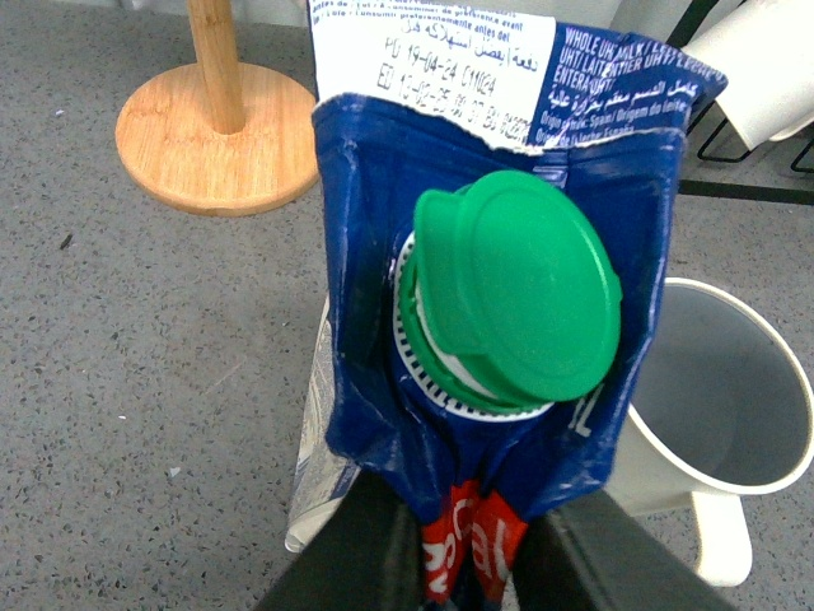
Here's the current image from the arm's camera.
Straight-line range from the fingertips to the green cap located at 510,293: 4.9 cm.
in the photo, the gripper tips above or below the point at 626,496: Above.
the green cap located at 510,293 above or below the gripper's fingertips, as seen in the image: Above.
